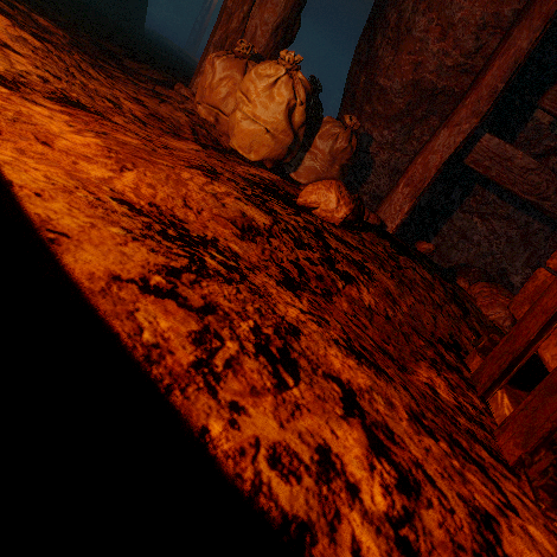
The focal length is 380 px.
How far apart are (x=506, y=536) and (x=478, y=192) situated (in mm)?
3355

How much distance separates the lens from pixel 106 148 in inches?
52.3

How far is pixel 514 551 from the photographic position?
19.3 inches

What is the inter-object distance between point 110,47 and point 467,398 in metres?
4.45

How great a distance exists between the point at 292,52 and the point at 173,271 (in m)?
2.47

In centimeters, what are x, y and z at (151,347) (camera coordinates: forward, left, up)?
(47, 16, -9)

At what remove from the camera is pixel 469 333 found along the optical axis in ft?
5.75

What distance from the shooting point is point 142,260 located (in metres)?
0.68

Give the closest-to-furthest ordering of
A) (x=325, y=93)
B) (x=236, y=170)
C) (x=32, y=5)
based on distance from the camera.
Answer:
(x=236, y=170) < (x=32, y=5) < (x=325, y=93)

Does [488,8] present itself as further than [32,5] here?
No

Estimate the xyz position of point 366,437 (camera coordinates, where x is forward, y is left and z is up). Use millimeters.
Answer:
(508, -121, -220)

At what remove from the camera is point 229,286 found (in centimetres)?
80

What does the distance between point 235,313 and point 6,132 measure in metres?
0.92

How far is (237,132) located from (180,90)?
3.03ft

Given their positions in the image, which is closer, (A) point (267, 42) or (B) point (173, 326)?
(B) point (173, 326)

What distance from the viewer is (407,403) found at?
0.77 m

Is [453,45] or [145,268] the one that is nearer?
[145,268]

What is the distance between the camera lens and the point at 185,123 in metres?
2.60

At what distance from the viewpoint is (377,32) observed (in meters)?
3.36

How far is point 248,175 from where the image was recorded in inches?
80.4

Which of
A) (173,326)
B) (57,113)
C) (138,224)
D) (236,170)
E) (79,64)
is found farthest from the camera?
(79,64)

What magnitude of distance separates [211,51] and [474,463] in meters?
3.33

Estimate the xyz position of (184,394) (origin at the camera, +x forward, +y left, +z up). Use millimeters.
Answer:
(426, 106, -131)
